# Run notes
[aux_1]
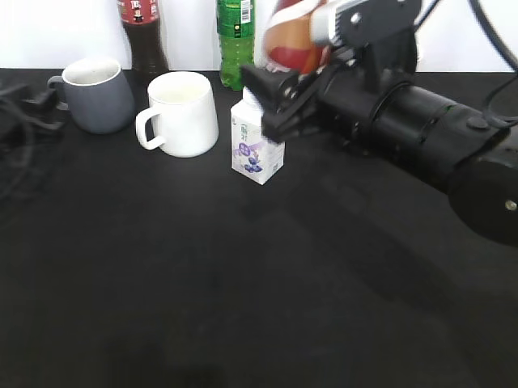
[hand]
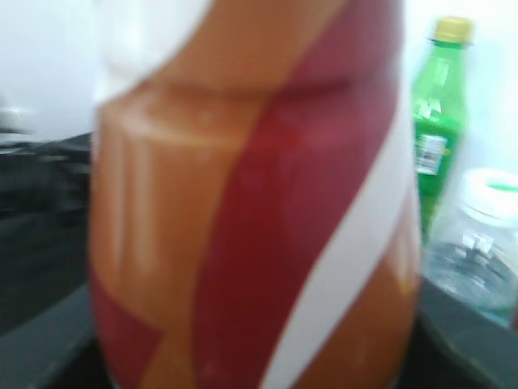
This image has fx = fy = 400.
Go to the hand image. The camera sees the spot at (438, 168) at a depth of 0.282 m.
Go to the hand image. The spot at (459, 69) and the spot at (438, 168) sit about 0.068 m from each other.
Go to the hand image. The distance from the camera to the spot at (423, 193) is 0.293 m.
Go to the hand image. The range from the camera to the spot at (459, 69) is 0.272 m.
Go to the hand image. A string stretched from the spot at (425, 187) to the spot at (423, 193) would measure 0.006 m.
